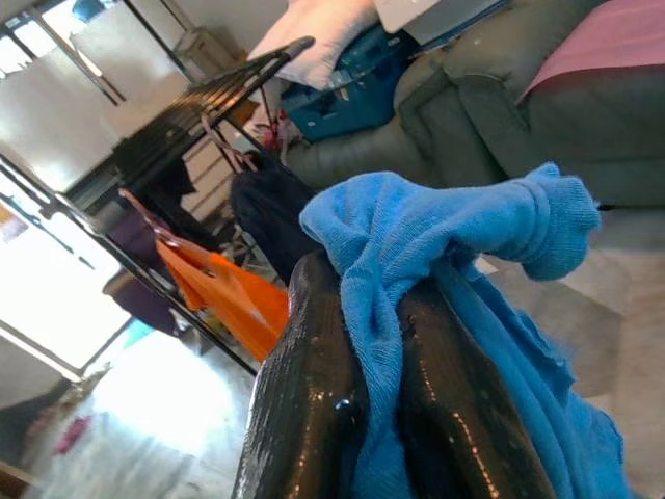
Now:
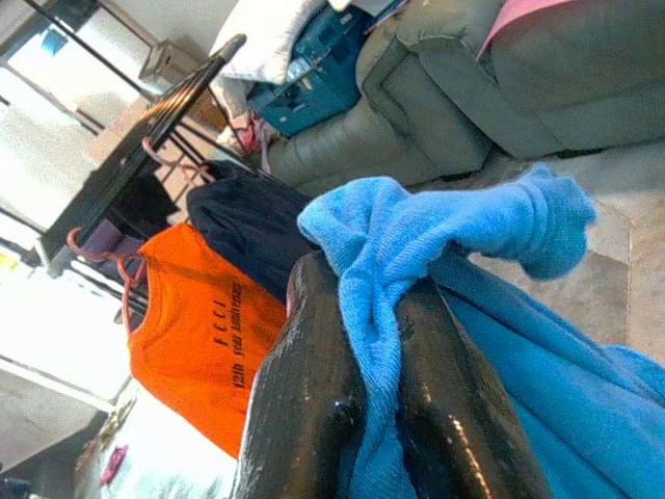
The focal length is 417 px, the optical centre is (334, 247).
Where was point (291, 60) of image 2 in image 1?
[334, 70]
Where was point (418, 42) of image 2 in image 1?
[462, 76]
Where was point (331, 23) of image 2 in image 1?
[380, 43]
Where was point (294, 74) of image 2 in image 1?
[334, 83]
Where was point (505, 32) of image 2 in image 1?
[547, 84]
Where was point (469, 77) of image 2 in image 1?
[503, 118]
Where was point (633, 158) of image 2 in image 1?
[640, 221]
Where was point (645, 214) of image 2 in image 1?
[645, 274]
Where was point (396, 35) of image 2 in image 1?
[442, 66]
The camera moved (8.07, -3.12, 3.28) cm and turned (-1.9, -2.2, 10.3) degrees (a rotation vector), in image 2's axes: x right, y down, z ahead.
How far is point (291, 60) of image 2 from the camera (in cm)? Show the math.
In image 1: (334, 70)
Lens distortion: small
Corrected for the turn = (334, 70) rotated by (1.9, 2.2, -10.3) degrees = (317, 55)
Shift in x = 317 - 291 = 26 px
Pixels from centre = 317 - 334 = -17 px
Depth = (focal length * move right - pixels from centre * move ahead) / shift = (417 * 8.07 - (-17) * 3.28) / 26 = (3365.19 - (-55.76)) / 26 = 3420.95 / 26 = 131.6 cm
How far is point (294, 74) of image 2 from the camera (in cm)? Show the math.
In image 1: (334, 83)
Lens distortion: small
Corrected for the turn = (334, 83) rotated by (1.9, 2.2, -10.3) degrees = (319, 68)
Shift in x = 319 - 294 = 25 px
Pixels from centre = 319 - 334 = -15 px
Depth = (focal length * move right - pixels from centre * move ahead) / shift = (417 * 8.07 - (-15) * 3.28) / 25 = (3365.19 - (-49.2)) / 25 = 3414.39 / 25 = 136.6 cm
